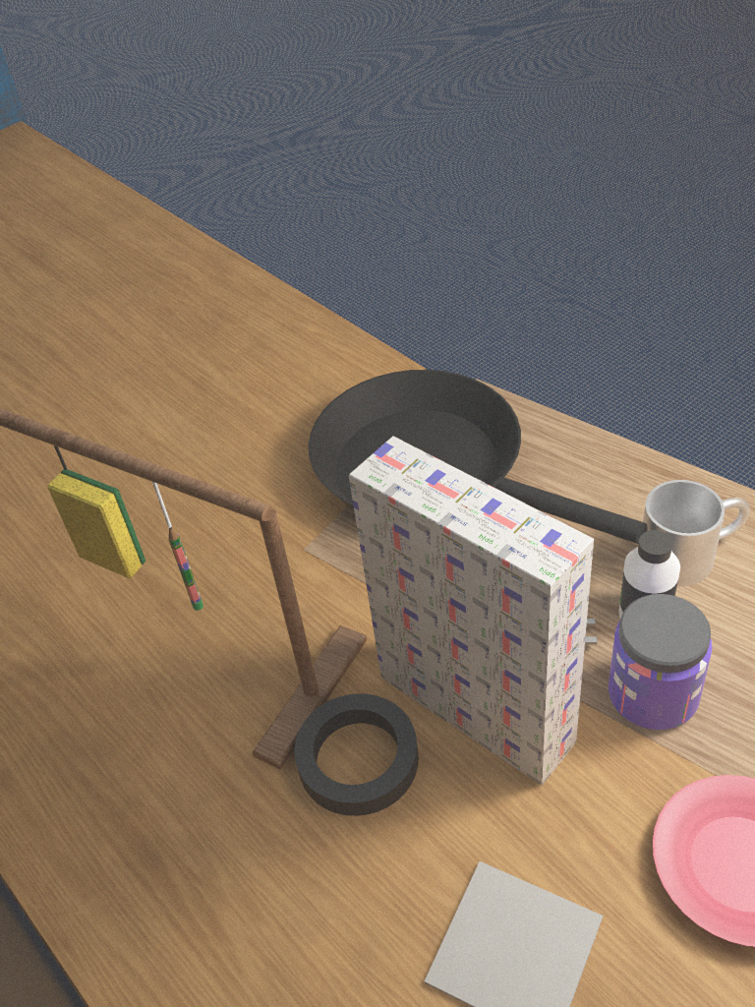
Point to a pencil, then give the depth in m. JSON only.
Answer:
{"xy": [185, 569], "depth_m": 0.941}

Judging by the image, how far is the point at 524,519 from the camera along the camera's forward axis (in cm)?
75.3

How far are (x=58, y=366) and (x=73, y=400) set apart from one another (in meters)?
0.08

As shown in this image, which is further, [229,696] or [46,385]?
[46,385]

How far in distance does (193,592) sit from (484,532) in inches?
13.19

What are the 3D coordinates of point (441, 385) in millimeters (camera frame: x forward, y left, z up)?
(1245, -77, 142)

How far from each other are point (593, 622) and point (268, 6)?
3.56 metres

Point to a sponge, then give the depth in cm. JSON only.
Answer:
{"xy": [97, 522], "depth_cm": 91.3}

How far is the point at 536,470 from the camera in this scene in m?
1.18

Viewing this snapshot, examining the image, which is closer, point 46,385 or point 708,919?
point 708,919

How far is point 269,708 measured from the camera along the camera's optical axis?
992mm

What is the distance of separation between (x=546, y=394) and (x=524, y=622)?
5.042 ft

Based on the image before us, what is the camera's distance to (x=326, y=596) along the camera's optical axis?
1.08m

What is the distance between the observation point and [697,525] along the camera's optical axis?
3.512 feet

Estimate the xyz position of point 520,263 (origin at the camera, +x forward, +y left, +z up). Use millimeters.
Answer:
(2591, -357, 601)

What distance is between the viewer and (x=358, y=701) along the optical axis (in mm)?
960

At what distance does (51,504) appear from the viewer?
3.978ft

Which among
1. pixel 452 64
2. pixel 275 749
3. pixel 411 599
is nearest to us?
pixel 411 599

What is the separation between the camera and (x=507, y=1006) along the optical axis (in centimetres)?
78.4
